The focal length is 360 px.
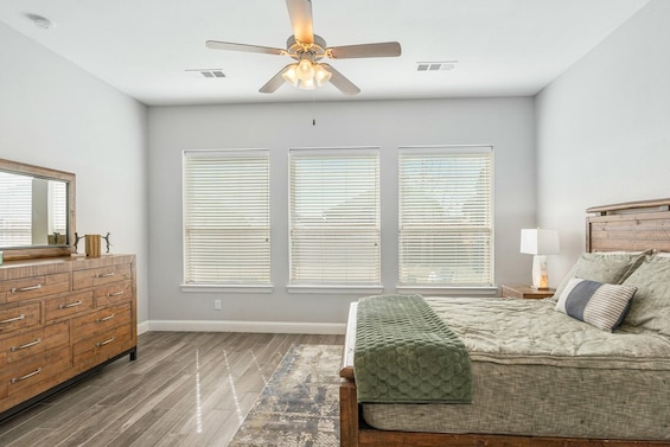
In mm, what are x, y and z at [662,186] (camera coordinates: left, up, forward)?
(-2246, 251, 2427)

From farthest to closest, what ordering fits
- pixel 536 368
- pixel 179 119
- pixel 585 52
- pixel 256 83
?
1. pixel 179 119
2. pixel 256 83
3. pixel 585 52
4. pixel 536 368

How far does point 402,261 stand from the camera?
4.40 m

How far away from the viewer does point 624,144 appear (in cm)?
280

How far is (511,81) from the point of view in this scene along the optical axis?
152 inches

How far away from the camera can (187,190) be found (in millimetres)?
4689

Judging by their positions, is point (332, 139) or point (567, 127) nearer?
point (567, 127)

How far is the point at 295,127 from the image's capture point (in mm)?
4511

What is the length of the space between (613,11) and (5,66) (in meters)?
4.59

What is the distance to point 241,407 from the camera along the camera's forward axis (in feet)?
8.49

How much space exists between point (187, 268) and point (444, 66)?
3.78 metres

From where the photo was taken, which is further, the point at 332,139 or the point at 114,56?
the point at 332,139

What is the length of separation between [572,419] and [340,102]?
3824 millimetres

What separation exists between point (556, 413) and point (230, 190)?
4.02 metres

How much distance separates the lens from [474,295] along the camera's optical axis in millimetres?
4229

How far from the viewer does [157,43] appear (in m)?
3.15

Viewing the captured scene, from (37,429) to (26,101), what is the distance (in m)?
2.51

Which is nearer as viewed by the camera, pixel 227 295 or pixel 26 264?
pixel 26 264

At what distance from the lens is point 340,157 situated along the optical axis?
4.47 metres

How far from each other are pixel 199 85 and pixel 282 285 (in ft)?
8.02

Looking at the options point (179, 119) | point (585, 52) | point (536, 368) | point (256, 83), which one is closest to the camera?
point (536, 368)

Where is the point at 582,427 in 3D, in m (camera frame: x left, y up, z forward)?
(-1.12, -0.92, 1.59)

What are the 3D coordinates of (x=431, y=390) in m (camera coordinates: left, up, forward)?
(-0.44, -0.77, 1.63)
